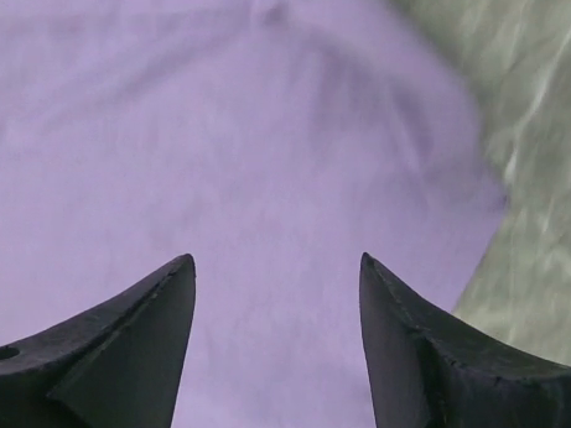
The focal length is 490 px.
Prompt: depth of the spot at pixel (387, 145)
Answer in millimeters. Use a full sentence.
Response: The spot at pixel (387, 145) has a depth from the camera of 262 mm.

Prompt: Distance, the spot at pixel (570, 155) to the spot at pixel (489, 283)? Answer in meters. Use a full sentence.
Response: The distance from the spot at pixel (570, 155) to the spot at pixel (489, 283) is 0.079 m.

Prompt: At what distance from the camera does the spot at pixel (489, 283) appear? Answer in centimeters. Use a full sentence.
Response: Looking through the camera, the spot at pixel (489, 283) is about 26.6 cm away.

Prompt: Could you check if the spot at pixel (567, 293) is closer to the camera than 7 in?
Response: no

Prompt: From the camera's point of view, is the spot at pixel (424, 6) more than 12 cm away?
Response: yes

